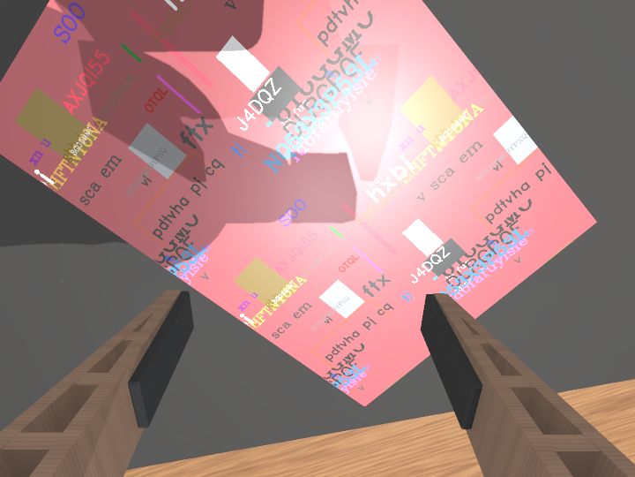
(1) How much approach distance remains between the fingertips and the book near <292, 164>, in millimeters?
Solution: About 68 millimeters
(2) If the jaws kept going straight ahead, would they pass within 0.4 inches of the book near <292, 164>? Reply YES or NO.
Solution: NO
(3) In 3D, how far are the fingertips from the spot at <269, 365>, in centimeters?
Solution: About 13.6 centimeters
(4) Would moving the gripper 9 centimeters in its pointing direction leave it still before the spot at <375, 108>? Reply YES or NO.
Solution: NO
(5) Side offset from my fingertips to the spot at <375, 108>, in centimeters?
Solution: 2.6 centimeters right
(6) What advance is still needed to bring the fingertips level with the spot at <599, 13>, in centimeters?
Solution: About 9.7 centimeters
